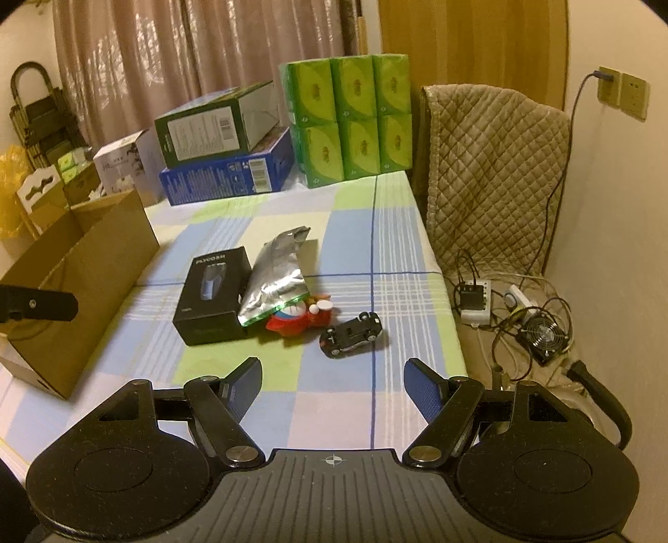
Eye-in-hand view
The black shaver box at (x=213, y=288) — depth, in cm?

about 35.4 centimeters

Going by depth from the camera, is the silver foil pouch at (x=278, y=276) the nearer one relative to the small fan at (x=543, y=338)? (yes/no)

yes

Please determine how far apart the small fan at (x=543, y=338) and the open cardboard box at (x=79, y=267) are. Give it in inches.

about 35.8 inches

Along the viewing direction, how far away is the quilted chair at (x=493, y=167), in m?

about 0.658 meters

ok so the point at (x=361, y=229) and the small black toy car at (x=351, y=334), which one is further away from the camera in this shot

the point at (x=361, y=229)

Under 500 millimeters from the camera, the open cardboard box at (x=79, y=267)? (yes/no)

yes

